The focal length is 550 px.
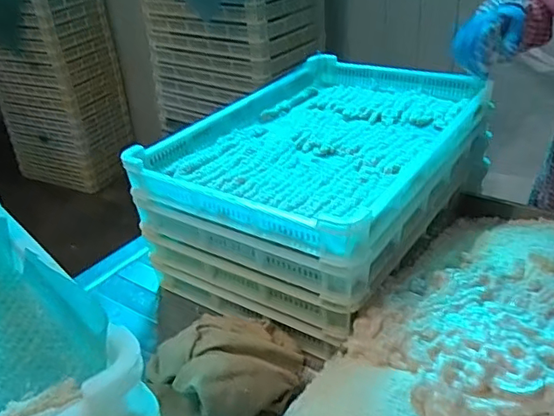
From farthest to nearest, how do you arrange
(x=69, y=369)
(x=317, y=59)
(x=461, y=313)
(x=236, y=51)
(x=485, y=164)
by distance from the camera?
(x=236, y=51) > (x=317, y=59) > (x=485, y=164) > (x=461, y=313) > (x=69, y=369)

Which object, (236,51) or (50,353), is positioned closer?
(50,353)

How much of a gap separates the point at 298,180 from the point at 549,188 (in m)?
0.531

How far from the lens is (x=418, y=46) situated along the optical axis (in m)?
2.001

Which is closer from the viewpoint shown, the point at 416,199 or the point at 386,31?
the point at 416,199

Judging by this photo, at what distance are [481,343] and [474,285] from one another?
13.4 cm

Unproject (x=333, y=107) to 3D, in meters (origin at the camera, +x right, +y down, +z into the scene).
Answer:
(0.108, -0.194, 1.049)

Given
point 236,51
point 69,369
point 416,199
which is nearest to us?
point 69,369

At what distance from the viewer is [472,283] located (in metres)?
0.697

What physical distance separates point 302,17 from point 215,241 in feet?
4.392

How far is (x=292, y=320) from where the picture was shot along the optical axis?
2.498 feet

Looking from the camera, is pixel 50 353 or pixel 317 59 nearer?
pixel 50 353

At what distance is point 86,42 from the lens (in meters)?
2.662

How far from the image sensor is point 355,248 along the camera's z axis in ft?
2.121

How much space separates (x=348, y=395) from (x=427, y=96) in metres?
0.664

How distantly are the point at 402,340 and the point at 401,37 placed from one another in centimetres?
161.8

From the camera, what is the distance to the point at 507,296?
661 millimetres

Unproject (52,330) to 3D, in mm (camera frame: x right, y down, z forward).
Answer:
(-194, 106, 472)

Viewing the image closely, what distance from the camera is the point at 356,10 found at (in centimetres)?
202.5

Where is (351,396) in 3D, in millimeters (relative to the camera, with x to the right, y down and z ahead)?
(77, 195, 565)

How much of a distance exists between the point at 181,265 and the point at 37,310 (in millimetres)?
372

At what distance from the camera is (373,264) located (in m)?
0.693

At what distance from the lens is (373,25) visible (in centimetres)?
202.9
